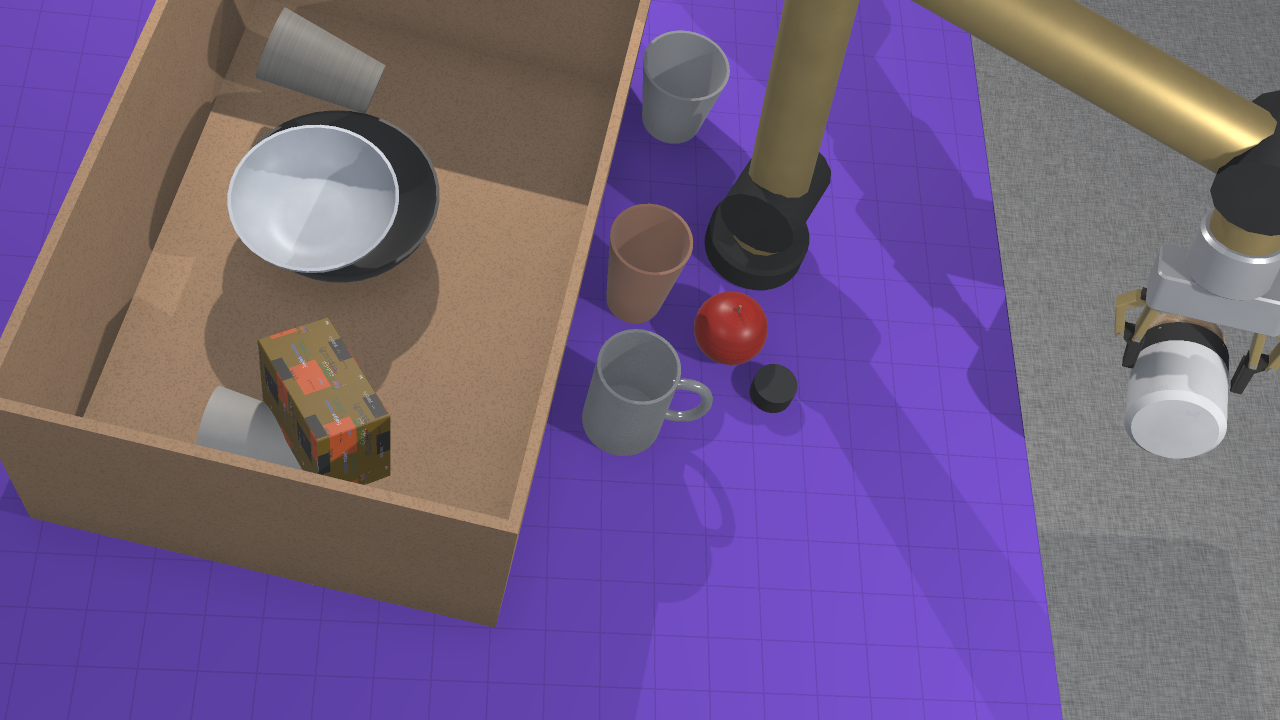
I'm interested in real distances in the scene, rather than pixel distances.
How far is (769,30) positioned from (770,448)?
49.9cm

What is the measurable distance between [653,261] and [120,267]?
0.481 m

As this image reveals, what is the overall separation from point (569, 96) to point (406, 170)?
0.686ft

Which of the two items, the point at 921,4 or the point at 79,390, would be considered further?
the point at 79,390

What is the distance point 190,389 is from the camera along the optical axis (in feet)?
4.441

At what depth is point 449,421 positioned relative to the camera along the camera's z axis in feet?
4.521

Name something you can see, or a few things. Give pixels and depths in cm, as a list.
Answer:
- cylinder (773,388): 142.5 cm

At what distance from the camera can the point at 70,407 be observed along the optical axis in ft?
4.218

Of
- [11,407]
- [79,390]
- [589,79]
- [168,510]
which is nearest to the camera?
[11,407]

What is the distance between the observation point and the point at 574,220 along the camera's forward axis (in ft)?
4.918

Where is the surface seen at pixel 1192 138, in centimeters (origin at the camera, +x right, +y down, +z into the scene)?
(41.5, -16.6, 114.7)

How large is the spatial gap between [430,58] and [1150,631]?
57.77 inches

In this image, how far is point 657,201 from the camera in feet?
5.014

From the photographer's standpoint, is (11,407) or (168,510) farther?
(168,510)

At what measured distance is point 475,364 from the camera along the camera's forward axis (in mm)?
1409

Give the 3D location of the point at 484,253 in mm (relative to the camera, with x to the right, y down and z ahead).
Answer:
(-149, -102, 1465)

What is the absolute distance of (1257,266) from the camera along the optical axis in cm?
120.3

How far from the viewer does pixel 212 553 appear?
4.171ft
